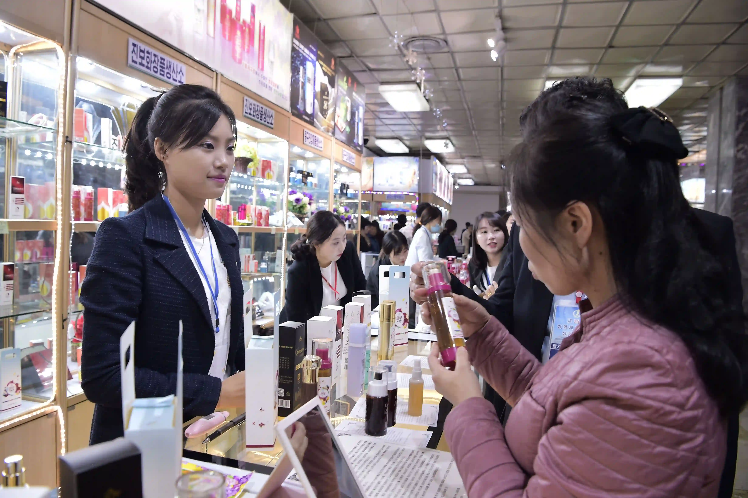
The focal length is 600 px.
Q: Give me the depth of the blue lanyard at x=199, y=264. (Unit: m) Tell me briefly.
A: The camera is 1.192 m from the blue lanyard at x=199, y=264.
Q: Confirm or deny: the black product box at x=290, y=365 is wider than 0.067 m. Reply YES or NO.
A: NO
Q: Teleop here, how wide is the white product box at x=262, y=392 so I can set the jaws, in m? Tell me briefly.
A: That'd be about 0.054 m.
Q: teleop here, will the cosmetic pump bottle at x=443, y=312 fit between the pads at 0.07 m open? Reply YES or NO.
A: YES
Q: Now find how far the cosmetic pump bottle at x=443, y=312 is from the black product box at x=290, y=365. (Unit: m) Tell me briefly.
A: Roughly 0.317 m in a straight line.
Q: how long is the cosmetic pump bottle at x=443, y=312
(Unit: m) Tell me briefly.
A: Somewhere around 0.186 m.
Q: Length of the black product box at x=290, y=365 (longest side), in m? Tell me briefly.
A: Approximately 0.178 m.
